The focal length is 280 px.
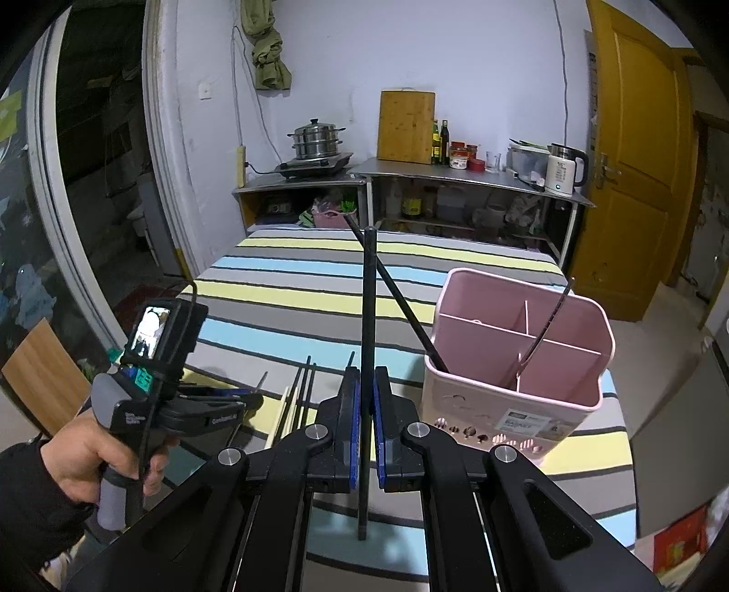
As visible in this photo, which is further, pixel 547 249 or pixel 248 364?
pixel 547 249

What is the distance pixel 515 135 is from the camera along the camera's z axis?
1170 mm

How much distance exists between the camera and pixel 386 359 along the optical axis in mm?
332

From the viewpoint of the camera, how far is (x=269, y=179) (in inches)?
53.13

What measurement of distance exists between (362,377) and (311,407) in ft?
0.68

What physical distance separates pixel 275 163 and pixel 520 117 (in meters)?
1.51

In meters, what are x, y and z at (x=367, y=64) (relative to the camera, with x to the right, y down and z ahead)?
(0.027, -1.357, 1.147)

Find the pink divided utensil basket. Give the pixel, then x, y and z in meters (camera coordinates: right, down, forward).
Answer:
(511, 363), at (0.120, 0.046, 0.200)

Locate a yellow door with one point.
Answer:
(638,150)

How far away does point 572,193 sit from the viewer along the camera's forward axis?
3.130 feet

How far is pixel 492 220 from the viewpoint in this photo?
137.8cm

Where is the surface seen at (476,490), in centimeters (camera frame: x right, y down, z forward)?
(3.2, 5.1, 6.1)

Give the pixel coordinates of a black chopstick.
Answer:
(368, 296)

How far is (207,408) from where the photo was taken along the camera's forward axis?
0.579ft

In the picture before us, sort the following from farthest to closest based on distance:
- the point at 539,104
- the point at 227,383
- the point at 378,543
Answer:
the point at 539,104
the point at 227,383
the point at 378,543

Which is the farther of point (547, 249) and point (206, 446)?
point (547, 249)

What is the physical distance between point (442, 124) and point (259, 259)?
1.30 meters

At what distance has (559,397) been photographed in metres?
0.19

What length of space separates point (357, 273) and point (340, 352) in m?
0.19

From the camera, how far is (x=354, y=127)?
1.40 m
